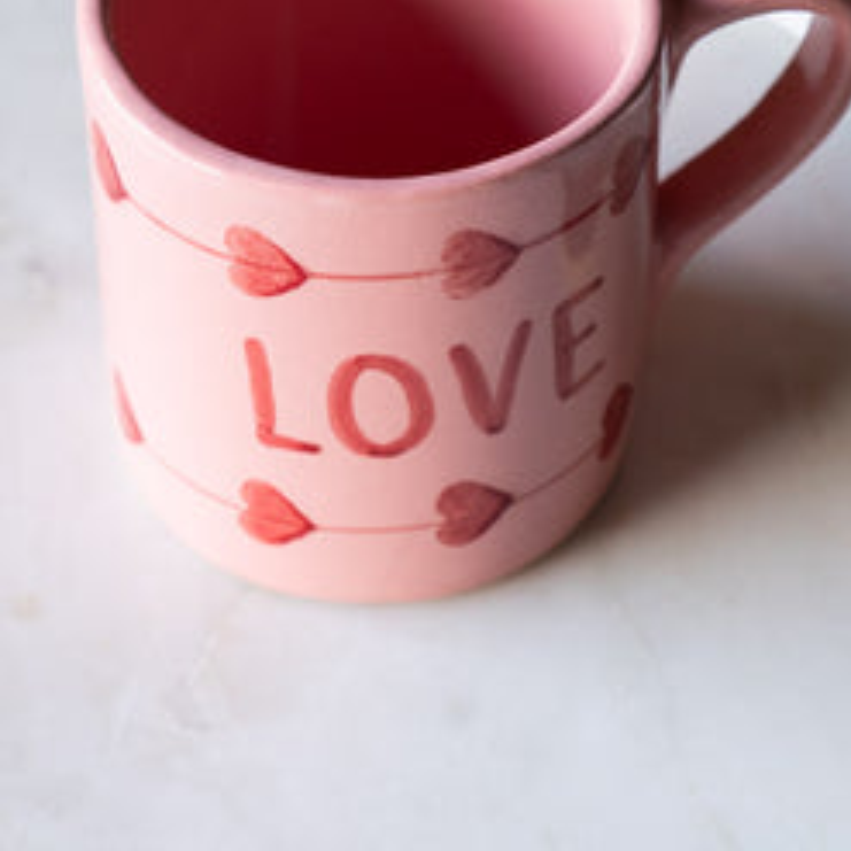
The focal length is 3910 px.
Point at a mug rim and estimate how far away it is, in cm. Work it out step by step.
Location: (311, 177)
Edges: (77, 5), (656, 18)
Size in the image = √((656 - 77)² + (18 - 5)²) = 579 px
Actual size ≈ 8.7 cm
Depth = focal length · actual size / size in the image = 3910 · 8.7 / 579 = 58.8 cm
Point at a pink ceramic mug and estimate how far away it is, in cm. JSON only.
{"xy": [404, 187], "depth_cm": 56.5}
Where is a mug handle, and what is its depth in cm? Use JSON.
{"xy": [787, 98], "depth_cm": 64.2}
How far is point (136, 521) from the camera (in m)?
0.647
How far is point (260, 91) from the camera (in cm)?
66.0
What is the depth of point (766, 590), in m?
0.640
